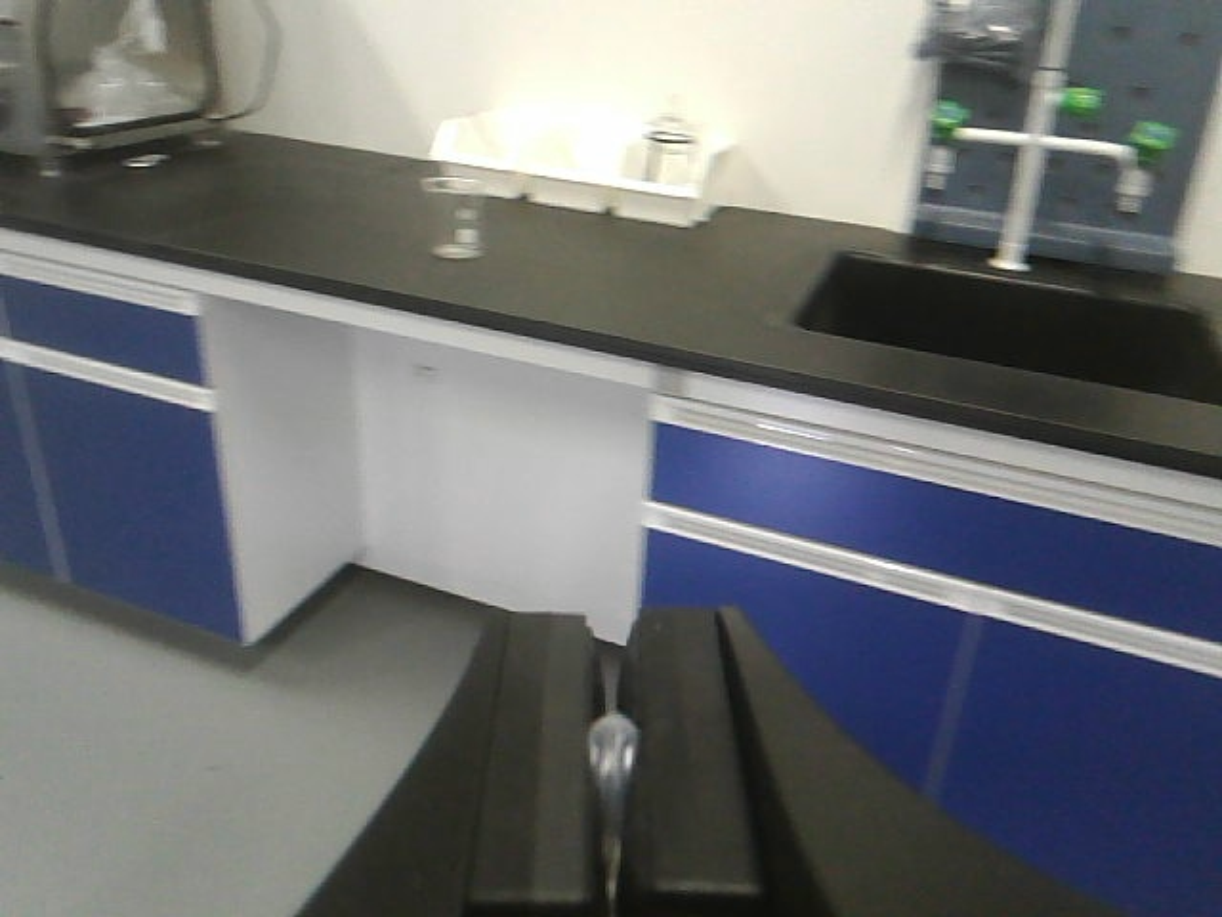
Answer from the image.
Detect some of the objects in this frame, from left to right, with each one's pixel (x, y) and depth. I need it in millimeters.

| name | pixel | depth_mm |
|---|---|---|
| blue cabinet | [23, 541] | 1640 |
| blue cabinet | [134, 478] | 1468 |
| white plastic tray | [579, 159] | 1732 |
| blue cabinet | [881, 663] | 1119 |
| black sink | [982, 318] | 1413 |
| white lab faucet | [1051, 92] | 1344 |
| blue cabinet | [1098, 768] | 1063 |

